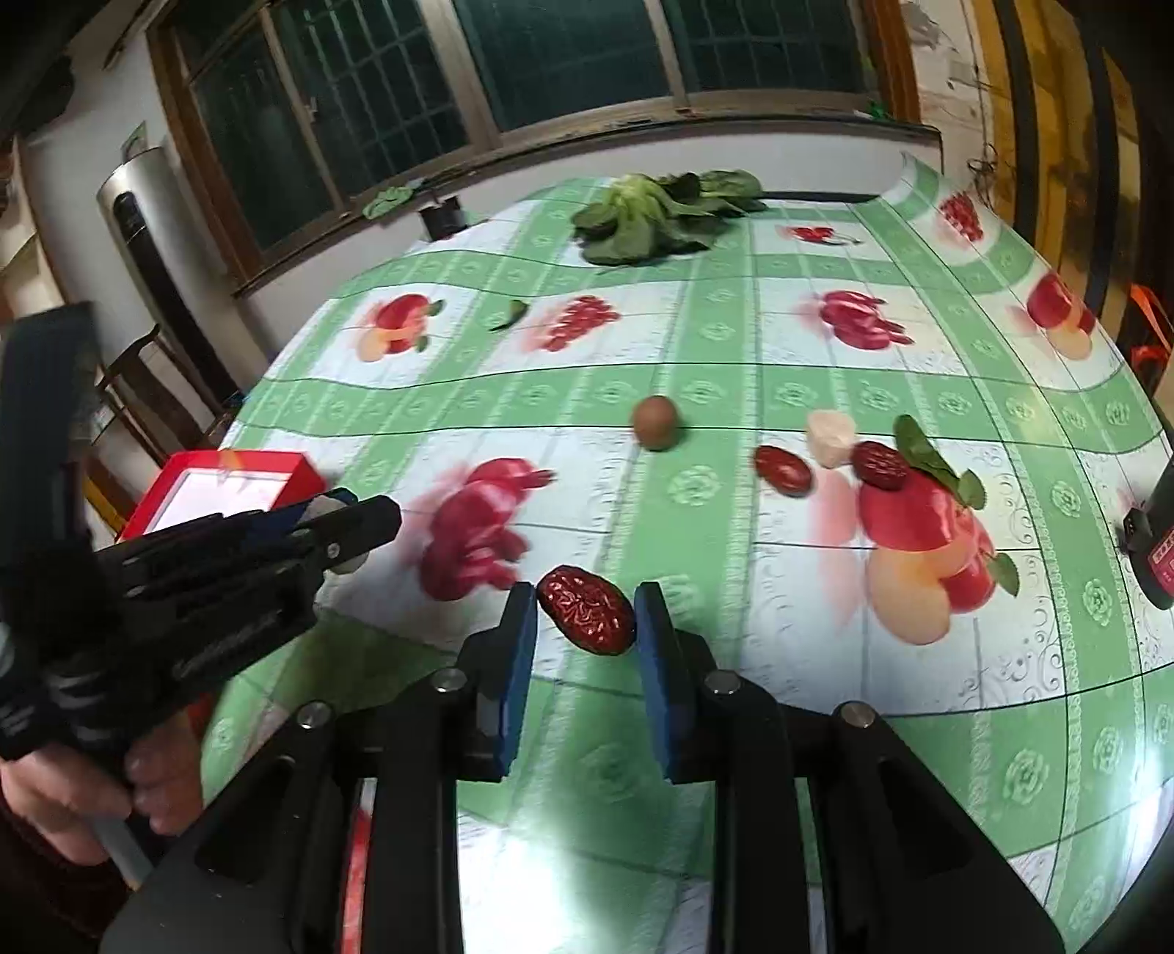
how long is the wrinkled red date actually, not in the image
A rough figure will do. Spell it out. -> Thirty millimetres
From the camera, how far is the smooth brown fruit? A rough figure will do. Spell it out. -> One hundred ninety-nine millimetres
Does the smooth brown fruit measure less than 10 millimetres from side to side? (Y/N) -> N
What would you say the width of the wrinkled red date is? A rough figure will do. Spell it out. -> Nineteen millimetres
